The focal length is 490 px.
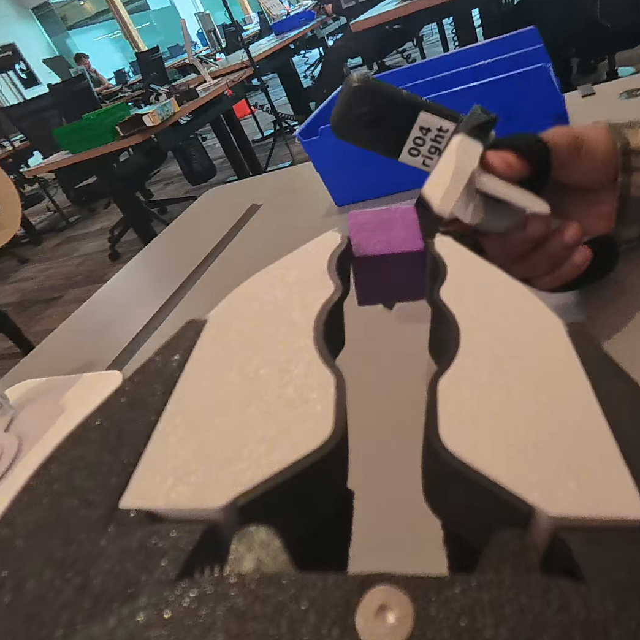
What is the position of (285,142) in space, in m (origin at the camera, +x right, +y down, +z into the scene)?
(-0.253, -1.497, 4.092)

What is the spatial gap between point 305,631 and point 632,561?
3.8 cm

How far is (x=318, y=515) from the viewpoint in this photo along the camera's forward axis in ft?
0.260

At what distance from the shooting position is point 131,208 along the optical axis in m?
2.616

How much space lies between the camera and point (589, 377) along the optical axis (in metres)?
0.078

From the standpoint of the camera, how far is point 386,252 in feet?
0.413

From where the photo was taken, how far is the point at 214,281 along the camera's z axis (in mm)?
579

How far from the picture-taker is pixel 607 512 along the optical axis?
61 mm

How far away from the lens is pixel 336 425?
76 mm

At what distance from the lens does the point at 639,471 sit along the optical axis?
6.4cm

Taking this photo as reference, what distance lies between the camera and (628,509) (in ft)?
0.199

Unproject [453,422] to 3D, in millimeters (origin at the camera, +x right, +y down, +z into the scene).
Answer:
(21, 15, 74)

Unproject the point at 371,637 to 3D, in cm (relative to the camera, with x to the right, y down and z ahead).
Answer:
(0.6, 3.1, 5.2)

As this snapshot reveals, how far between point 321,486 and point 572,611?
35 mm
